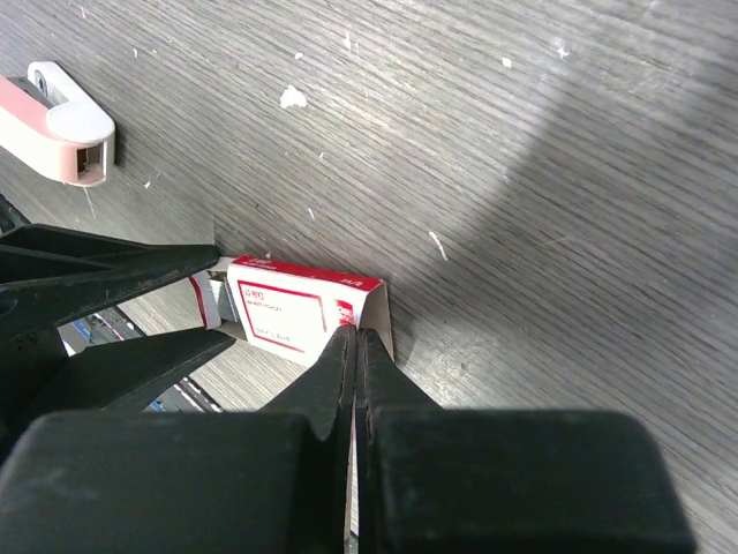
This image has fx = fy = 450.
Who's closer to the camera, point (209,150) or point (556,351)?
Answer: point (556,351)
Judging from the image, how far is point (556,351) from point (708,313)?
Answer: 3.7cm
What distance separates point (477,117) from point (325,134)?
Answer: 4.9cm
